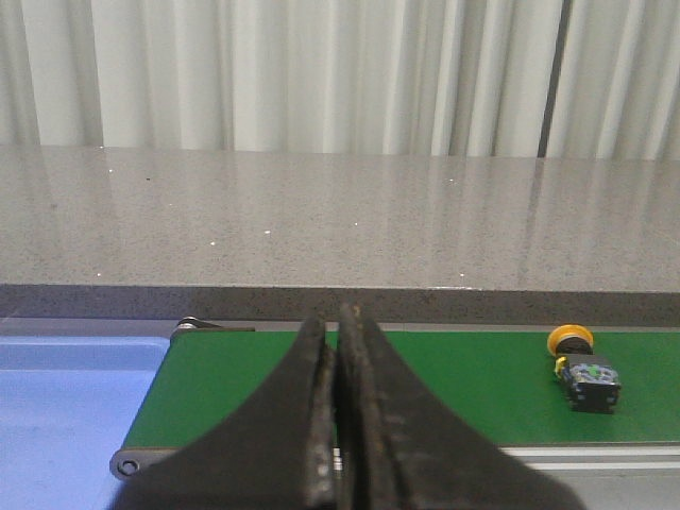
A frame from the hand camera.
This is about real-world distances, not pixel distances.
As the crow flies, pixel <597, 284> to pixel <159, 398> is 46.0 centimeters.
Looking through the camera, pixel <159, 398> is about 41.7 centimeters away.
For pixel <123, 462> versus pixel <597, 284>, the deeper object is pixel <597, 284>.
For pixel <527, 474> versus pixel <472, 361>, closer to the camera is pixel <527, 474>.
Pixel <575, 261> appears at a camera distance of 63.0 centimeters.
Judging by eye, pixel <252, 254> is 62.3 centimeters from the camera.
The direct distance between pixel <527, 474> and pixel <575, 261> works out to 62.5 centimeters.
